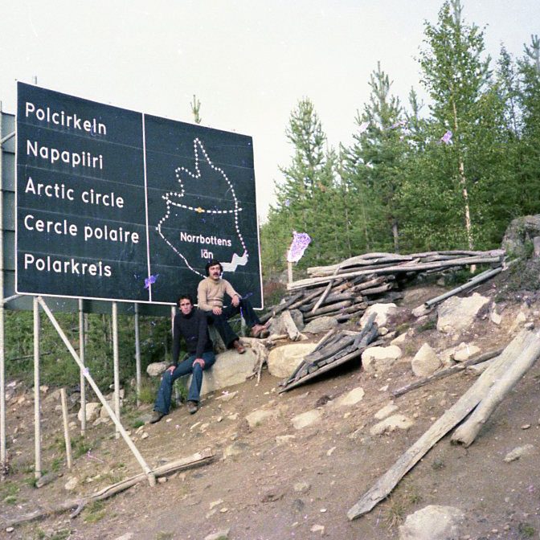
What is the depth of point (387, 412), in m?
8.76
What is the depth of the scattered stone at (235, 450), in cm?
980.5
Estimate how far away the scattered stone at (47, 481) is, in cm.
1096.1
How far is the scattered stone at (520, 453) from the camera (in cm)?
663.3
